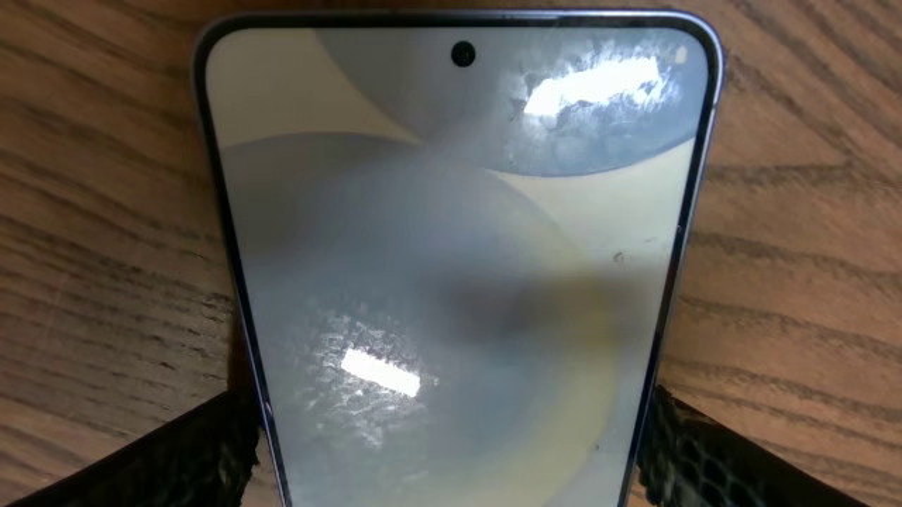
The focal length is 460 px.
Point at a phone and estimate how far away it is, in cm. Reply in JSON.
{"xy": [458, 149], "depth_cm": 6.9}
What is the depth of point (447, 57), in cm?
6.4
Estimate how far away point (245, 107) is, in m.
0.07
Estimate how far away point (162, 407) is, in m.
0.10
